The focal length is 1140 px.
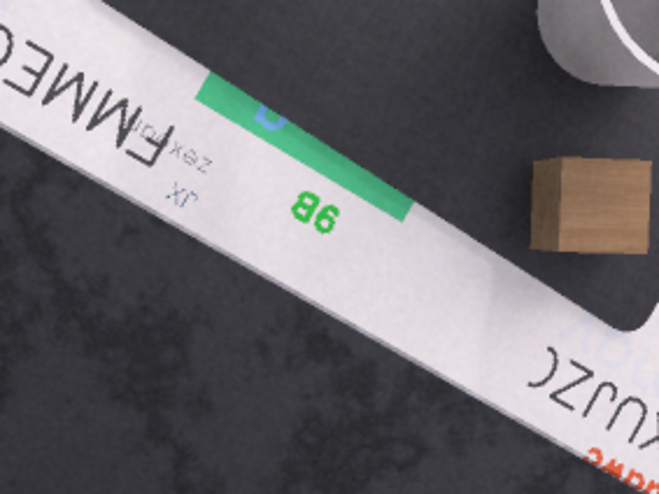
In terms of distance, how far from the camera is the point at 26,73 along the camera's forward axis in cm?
46.4

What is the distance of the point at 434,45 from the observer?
48.3 cm

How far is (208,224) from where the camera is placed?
1.559ft

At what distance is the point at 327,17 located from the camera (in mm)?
477

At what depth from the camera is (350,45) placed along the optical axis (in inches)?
18.82

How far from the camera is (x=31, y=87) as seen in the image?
0.465 m
